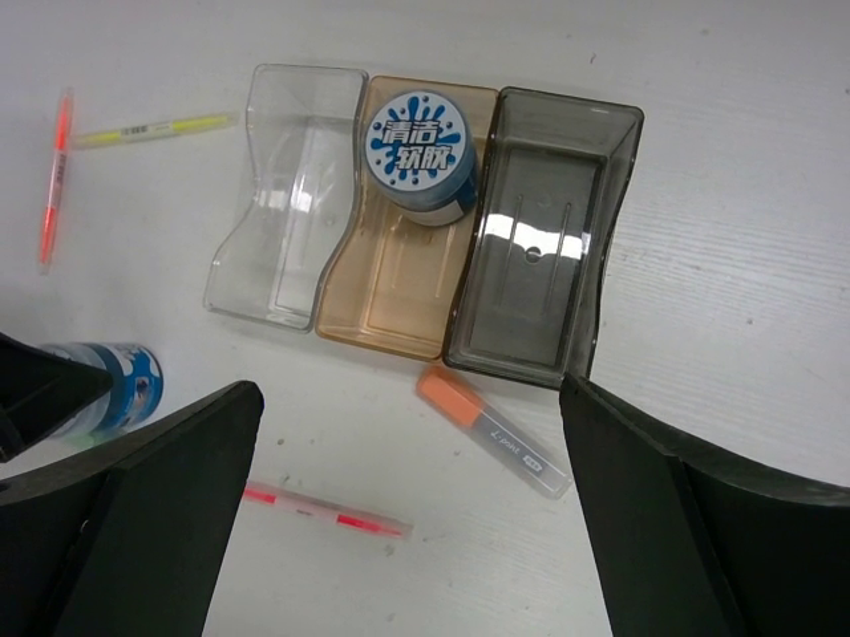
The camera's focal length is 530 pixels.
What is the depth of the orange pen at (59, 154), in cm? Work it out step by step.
True span ≈ 15.7 cm
Edges: (43, 274), (68, 88)
Span in pixels = √((68 − 43)² + (274 − 88)²) = 188 px
Depth = focal length × true span / span in pixels = 530 × 15.7 / 188 = 44.3 cm
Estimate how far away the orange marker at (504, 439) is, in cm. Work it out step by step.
True span ≈ 12.0 cm
Edges: (422, 373), (566, 488)
Span in pixels = √((566 − 422)² + (488 − 373)²) = 184 px
Depth = focal length × true span / span in pixels = 530 × 12.0 / 184 = 34.6 cm
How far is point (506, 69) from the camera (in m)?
0.362
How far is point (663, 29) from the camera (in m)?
0.344
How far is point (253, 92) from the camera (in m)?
0.399
